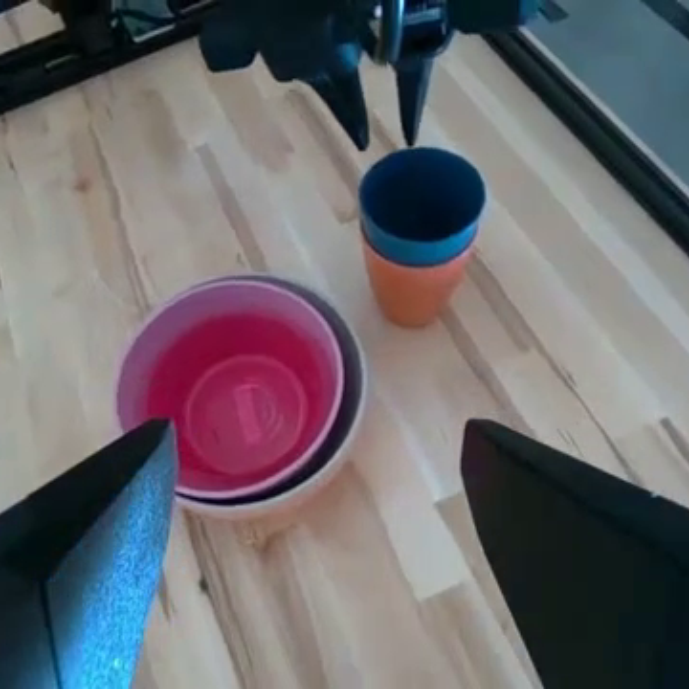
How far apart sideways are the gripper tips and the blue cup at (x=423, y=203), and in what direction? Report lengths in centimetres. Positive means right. 9.9
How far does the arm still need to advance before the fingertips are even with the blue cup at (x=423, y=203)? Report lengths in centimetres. 34.3
